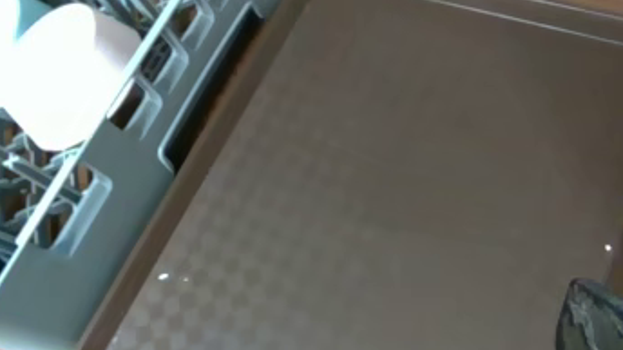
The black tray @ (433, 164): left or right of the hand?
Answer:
Right
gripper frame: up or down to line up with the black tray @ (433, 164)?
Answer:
Down
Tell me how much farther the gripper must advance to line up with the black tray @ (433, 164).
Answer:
About 0.282 m
